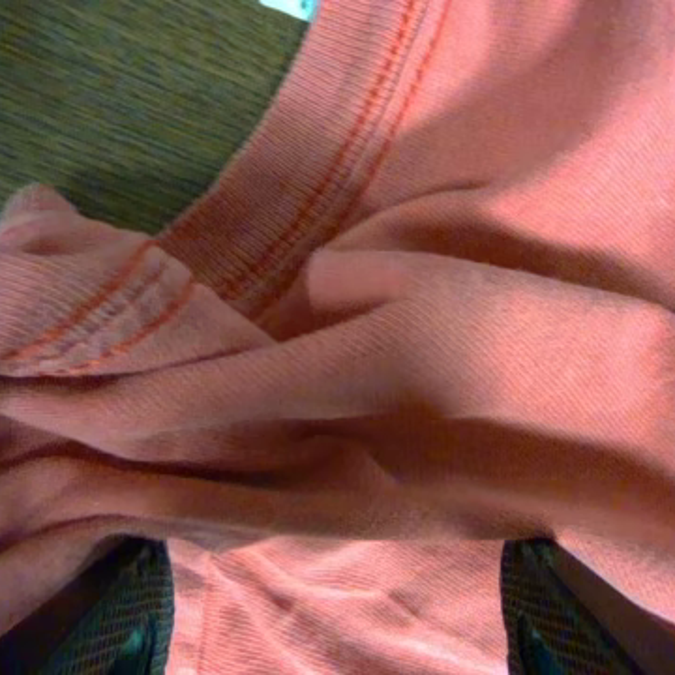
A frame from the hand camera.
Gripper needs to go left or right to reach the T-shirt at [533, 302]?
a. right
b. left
a.
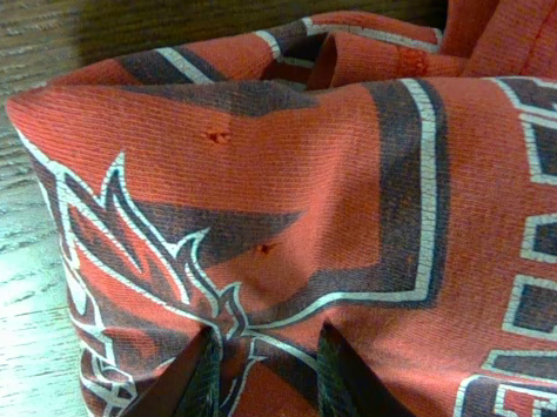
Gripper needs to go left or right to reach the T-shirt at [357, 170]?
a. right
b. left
a.
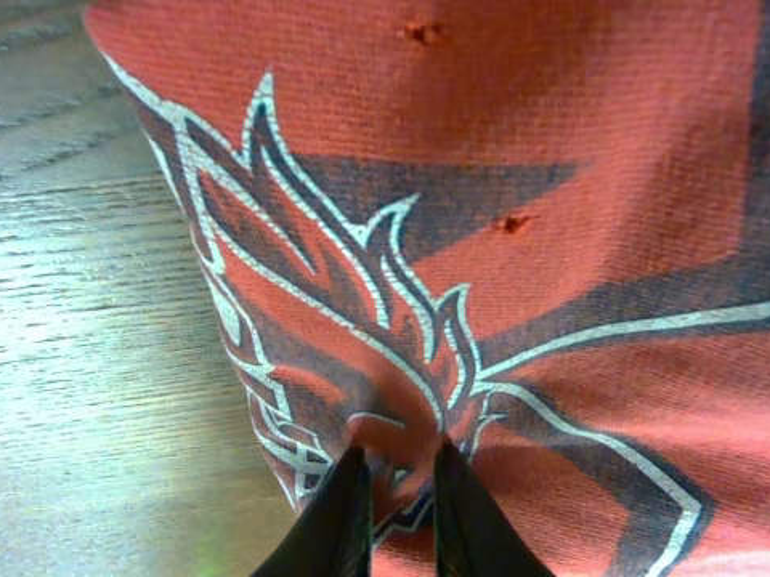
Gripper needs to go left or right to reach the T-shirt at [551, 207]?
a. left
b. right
b.
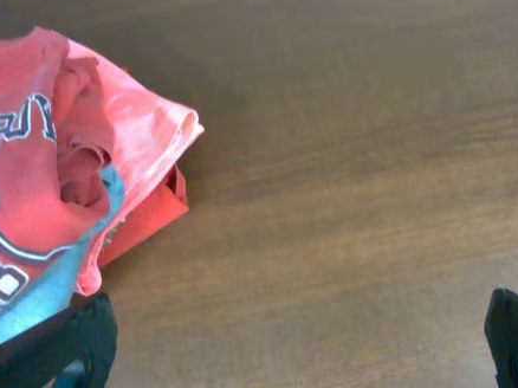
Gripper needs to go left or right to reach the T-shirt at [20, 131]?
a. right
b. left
b.
